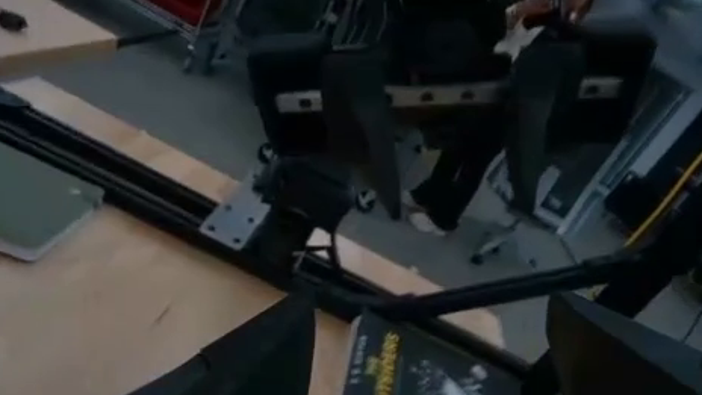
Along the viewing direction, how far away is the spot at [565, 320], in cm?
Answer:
9.3 cm
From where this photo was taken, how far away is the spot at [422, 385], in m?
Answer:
0.489 m
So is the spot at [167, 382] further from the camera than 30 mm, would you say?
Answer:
yes
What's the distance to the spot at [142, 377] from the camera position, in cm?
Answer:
37.6 cm
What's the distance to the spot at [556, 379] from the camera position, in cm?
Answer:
55.5 cm
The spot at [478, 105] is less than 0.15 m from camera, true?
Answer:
no
